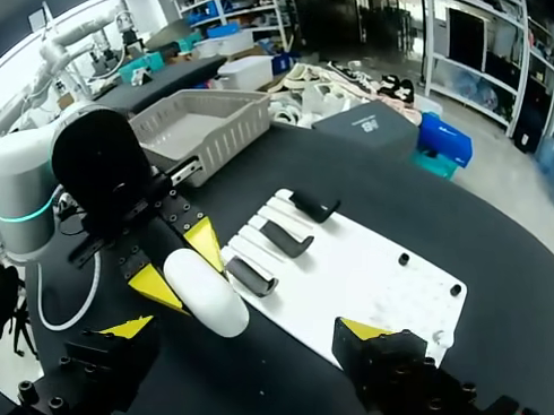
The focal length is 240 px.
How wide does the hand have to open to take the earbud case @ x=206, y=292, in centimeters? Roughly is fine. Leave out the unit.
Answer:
2
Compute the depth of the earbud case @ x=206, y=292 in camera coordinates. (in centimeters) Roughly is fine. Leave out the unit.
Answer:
11
